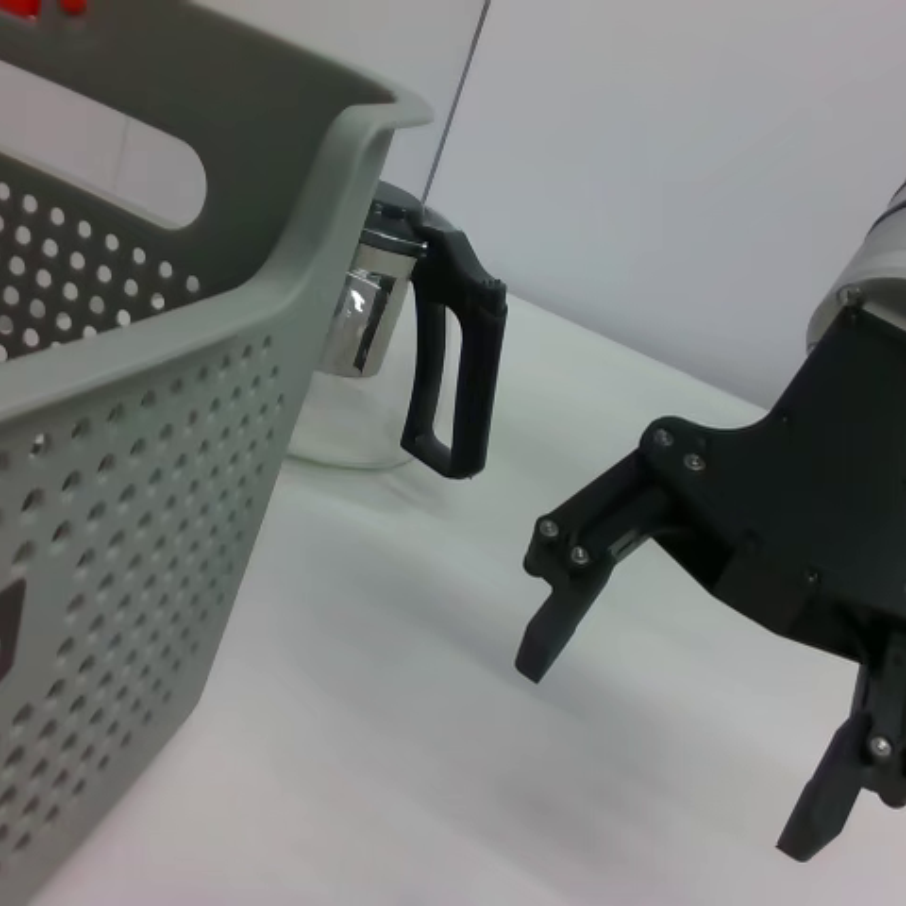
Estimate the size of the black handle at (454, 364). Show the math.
Physical size ~ 10.8 cm
Endpoints: (448, 476), (463, 235)
Size in pixels = sqrt((463 - 448)**2 + (476 - 235)**2) = 241 px
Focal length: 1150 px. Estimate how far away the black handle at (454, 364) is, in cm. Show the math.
Distance = focal length * physical size / size in pixels = 1150 * 10.8 / 241 = 51.5 cm
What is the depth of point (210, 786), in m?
0.33
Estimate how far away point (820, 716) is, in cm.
48.4
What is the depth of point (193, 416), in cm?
23.3
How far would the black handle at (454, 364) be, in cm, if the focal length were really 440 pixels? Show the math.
Distance = focal length * physical size / size in pixels = 440 * 10.8 / 241 = 19.7 cm
